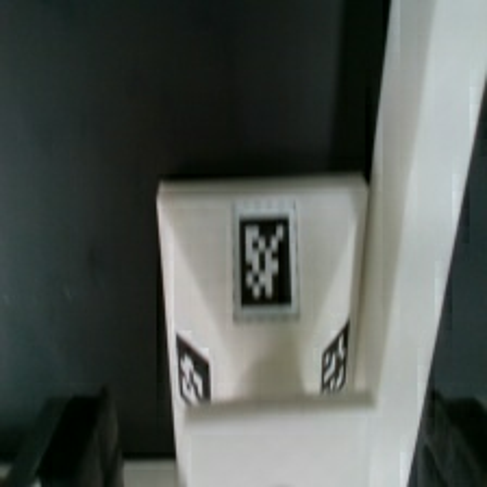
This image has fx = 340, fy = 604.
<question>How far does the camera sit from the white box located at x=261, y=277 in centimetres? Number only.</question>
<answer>13.8</answer>
